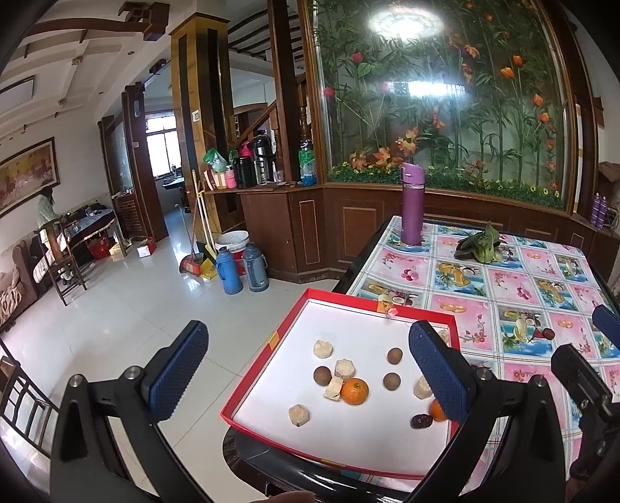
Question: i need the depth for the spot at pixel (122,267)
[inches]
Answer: 95.1

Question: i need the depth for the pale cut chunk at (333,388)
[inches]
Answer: 9.5

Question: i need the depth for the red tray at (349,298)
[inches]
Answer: 15.5

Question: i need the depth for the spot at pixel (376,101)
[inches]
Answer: 47.4

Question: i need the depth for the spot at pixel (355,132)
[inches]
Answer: 54.0

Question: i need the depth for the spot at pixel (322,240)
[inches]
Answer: 68.6

